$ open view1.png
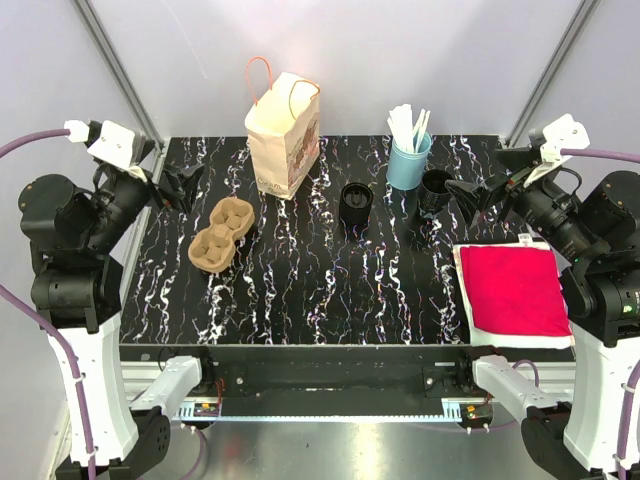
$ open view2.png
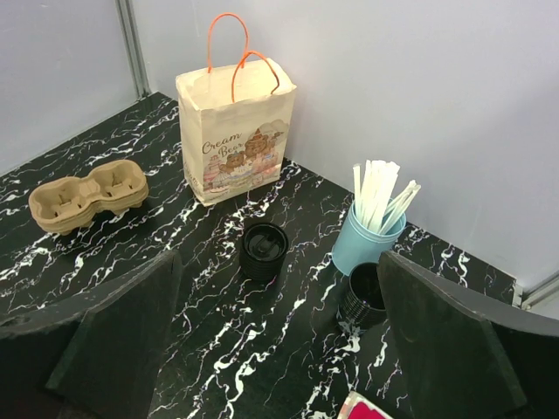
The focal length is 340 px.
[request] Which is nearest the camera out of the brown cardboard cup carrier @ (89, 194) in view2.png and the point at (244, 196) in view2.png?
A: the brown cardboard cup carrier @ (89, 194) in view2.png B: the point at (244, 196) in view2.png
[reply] A
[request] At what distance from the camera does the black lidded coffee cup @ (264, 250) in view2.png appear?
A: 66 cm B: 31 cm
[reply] A
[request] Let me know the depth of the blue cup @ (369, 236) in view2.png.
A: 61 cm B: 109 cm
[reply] A
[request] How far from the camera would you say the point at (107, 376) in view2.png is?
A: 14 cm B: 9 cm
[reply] B
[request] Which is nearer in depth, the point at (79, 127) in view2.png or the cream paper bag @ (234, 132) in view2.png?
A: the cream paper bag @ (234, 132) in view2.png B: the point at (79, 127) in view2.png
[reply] A
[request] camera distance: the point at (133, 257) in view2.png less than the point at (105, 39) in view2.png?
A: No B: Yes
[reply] B
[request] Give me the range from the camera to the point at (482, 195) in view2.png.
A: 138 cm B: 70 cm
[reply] B
